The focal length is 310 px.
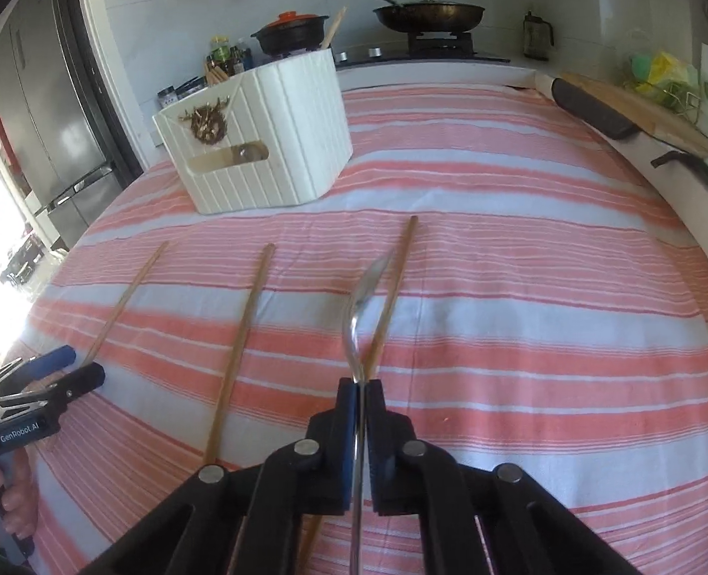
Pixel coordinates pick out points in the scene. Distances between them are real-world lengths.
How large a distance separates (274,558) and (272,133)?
240 mm

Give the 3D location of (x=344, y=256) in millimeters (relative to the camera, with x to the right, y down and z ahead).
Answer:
(-6, -20, 197)

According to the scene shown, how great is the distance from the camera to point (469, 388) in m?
0.123

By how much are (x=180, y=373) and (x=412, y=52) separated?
874mm

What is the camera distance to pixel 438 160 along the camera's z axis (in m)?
0.263

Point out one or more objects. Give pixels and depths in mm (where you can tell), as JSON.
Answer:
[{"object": "fridge", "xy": [48, 125]}, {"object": "chopstick", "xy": [393, 285], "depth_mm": 173}, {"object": "cutting board", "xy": [628, 105]}, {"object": "frying pan", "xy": [428, 12]}, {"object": "metal spoon", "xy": [363, 300], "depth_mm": 169}]

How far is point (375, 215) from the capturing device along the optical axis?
22.1cm

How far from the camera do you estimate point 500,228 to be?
189mm

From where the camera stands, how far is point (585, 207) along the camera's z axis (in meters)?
0.191

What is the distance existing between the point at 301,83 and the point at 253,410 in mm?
221

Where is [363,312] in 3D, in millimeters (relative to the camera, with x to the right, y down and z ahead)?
(5, 13, 164)

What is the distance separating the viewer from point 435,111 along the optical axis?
37.9 centimetres

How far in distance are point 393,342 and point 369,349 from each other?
0.012m

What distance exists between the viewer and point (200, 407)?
14.0 centimetres

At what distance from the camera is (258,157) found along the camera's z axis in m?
0.225

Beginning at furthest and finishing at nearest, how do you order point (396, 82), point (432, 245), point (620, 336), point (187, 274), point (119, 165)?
point (119, 165)
point (396, 82)
point (187, 274)
point (432, 245)
point (620, 336)

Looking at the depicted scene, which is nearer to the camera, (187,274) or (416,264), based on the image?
(416,264)

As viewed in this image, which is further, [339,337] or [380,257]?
[380,257]
